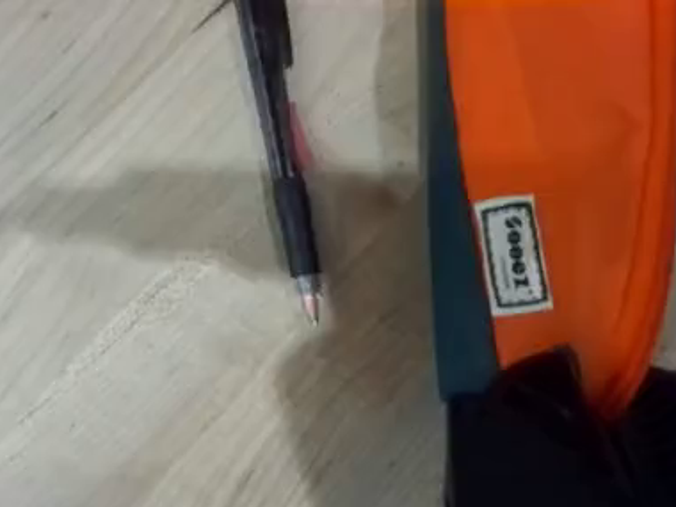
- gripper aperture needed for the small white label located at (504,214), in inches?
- 0.7in
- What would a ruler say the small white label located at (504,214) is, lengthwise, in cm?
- 3.4cm
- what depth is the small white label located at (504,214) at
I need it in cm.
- 19.2cm
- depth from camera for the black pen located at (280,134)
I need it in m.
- 0.221m
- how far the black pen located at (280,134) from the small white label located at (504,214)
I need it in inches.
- 3.3in
